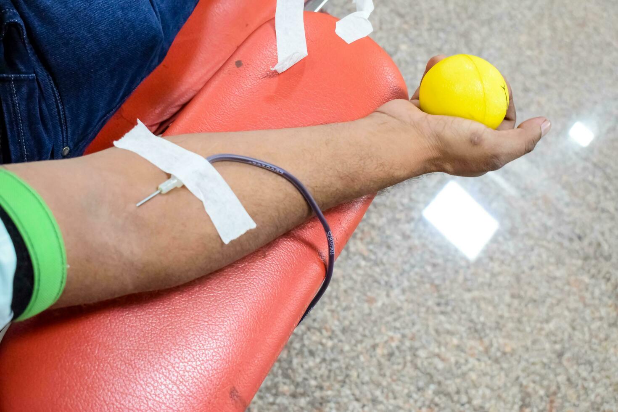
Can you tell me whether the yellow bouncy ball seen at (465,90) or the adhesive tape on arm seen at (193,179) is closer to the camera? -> adhesive tape on arm
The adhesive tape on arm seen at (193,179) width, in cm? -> 2.1
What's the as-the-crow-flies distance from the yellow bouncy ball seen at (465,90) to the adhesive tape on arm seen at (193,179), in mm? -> 210
